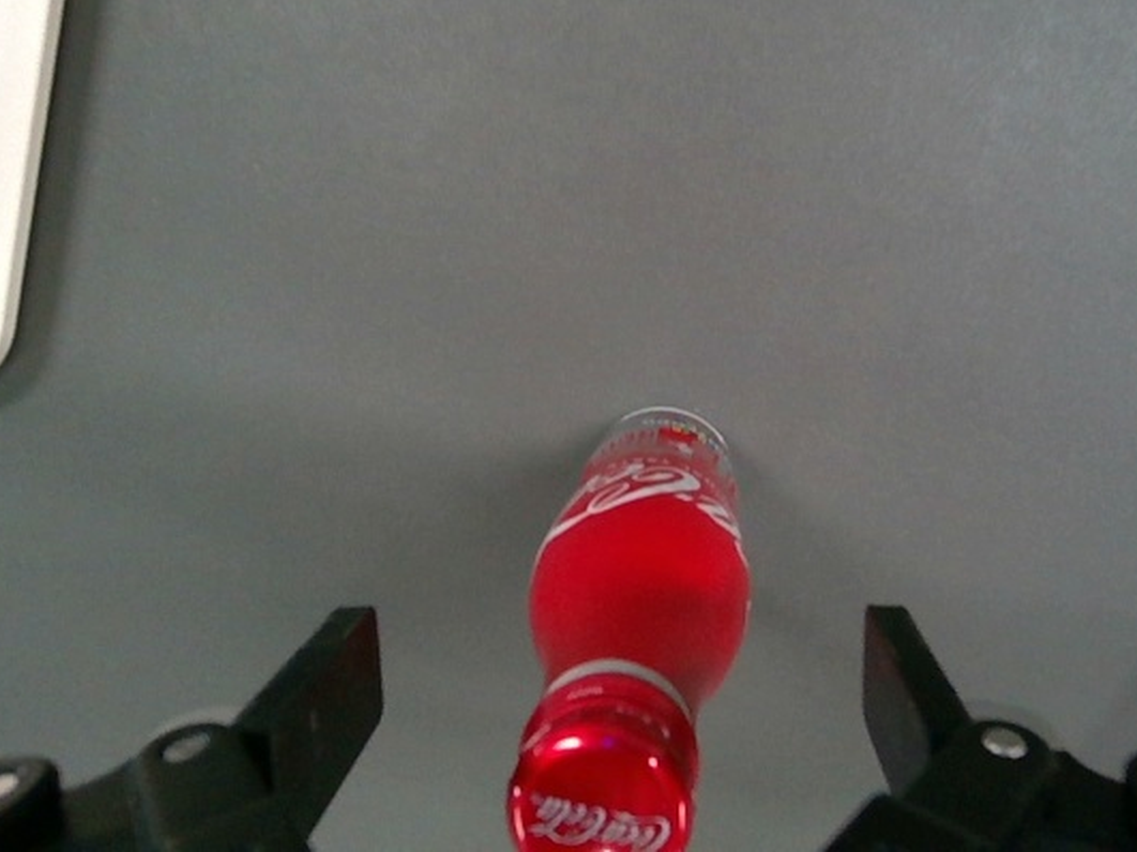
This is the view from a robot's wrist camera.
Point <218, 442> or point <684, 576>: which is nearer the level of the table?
Point <218, 442>.
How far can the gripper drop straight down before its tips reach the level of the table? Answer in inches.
5.9 inches.
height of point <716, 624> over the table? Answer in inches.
4.9 inches.
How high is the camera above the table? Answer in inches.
11.7 inches.
